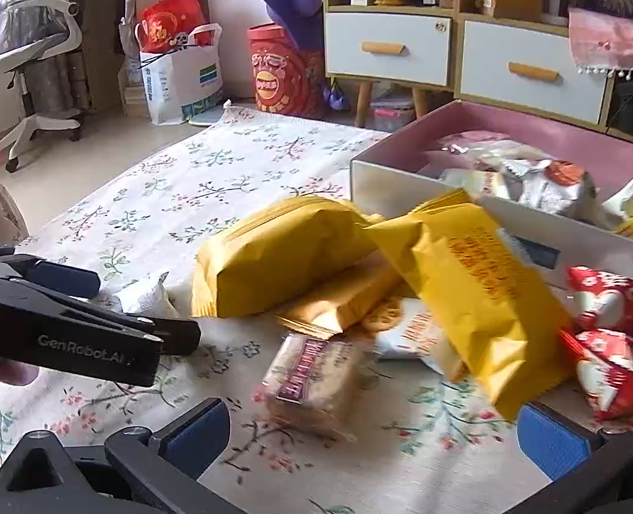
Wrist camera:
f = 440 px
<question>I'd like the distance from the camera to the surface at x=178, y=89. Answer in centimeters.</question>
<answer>Maybe 155.1 cm.</answer>
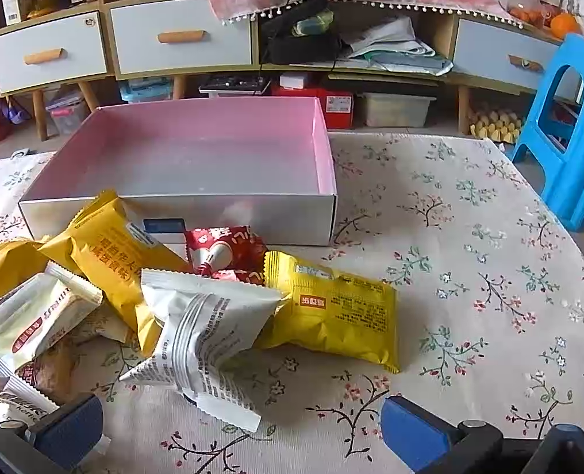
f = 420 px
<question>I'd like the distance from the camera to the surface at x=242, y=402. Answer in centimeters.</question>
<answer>Maybe 19.6 cm.</answer>
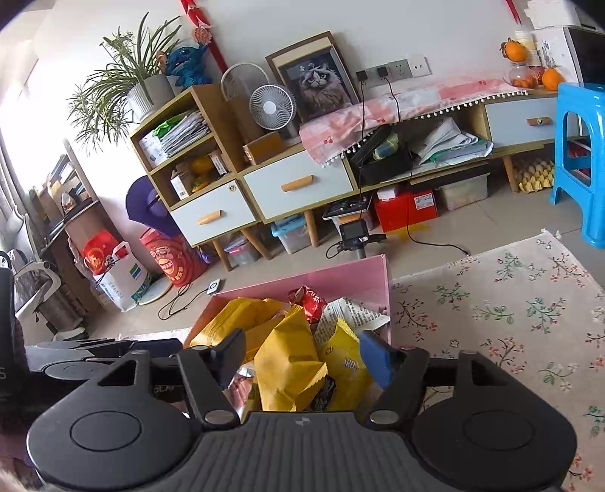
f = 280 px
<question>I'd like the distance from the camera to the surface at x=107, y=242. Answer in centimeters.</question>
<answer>Maybe 137.5 cm.</answer>
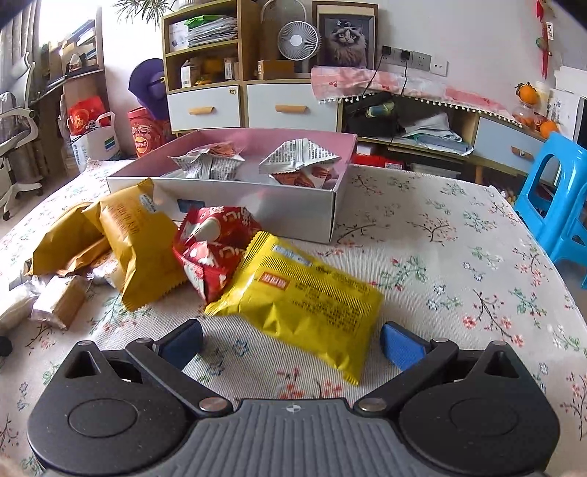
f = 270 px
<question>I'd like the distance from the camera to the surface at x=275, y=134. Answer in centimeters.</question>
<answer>Maybe 35.3 cm.</answer>
